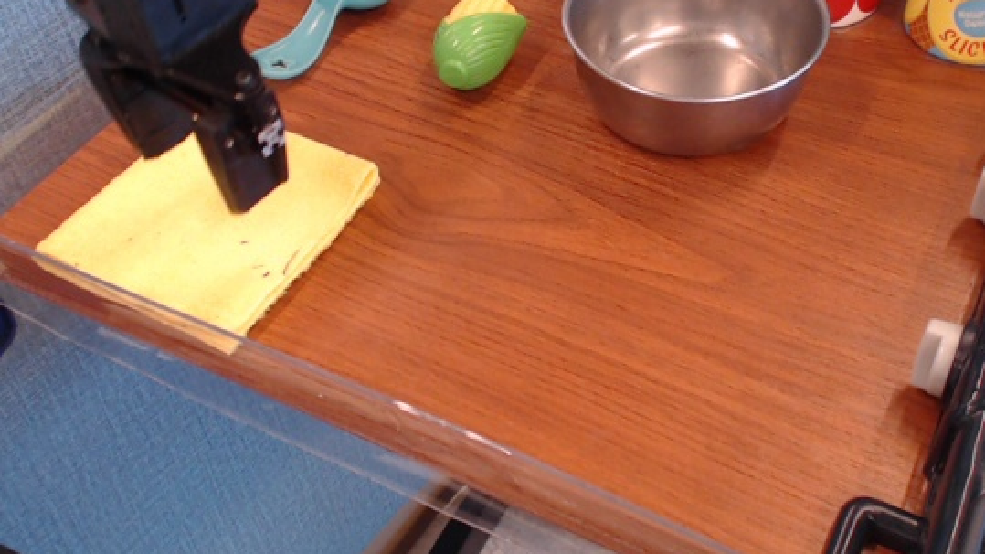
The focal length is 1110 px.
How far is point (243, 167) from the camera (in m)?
0.415
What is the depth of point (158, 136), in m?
0.451
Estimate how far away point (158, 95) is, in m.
0.444
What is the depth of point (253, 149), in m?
0.403
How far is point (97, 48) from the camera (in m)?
0.420
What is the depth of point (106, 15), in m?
0.388
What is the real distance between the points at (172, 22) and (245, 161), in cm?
5.8
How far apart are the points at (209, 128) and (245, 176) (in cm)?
2.6
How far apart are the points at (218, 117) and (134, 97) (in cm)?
6.9
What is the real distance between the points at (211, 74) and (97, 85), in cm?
7.6
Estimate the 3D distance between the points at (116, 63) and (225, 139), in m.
0.068
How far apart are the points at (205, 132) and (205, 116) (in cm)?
0.7
